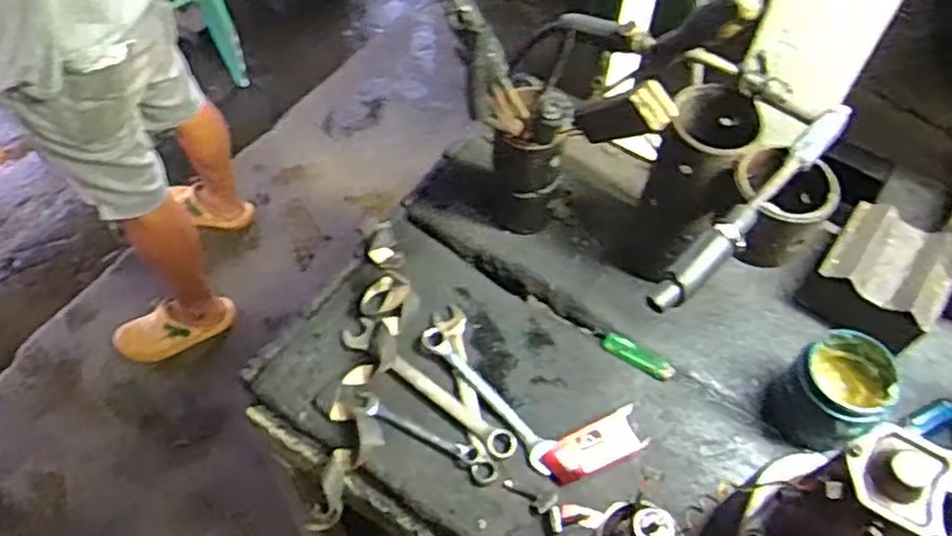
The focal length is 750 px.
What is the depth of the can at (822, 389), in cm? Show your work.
Edge pixels: (881, 343), (786, 441)
Actual size across the view ≈ 13.7 cm
Apparent size = √((881 − 786)² + (441 − 343)²) = 136 px
Distance = focal length × actual size / apparent size = 750 × 13.7 / 136 = 75.6 cm
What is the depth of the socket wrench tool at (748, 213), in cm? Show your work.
Edge pixels: (851, 109), (655, 310)
Actual size across the view ≈ 24.1 cm
Apparent size = √((851 − 655)² + (310 − 109)²) = 281 px
Distance = focal length × actual size / apparent size = 750 × 24.1 / 281 = 64.3 cm
